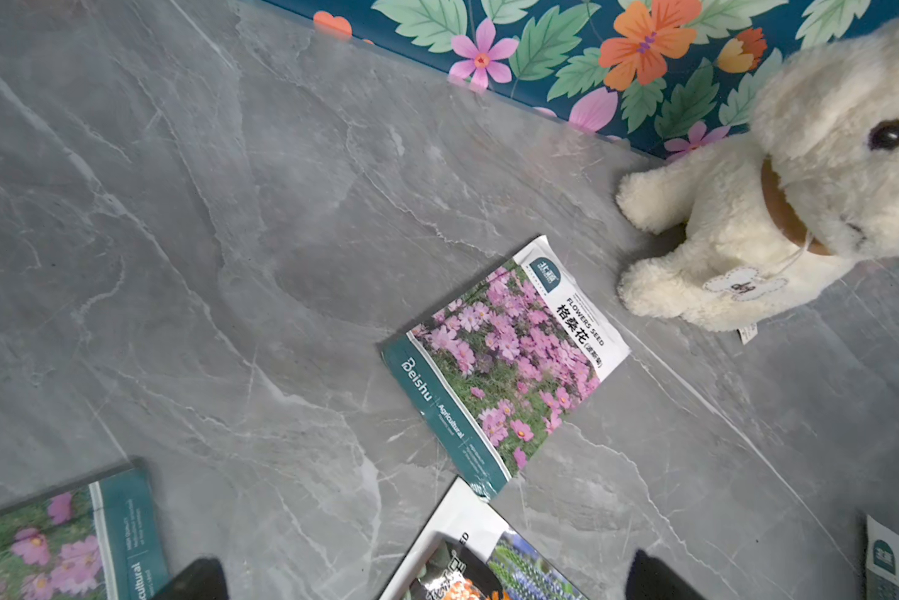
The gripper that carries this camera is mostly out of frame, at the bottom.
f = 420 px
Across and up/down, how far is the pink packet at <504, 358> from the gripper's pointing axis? Right 0.049 m / down 0.059 m
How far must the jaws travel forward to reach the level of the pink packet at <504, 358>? About 0.202 m
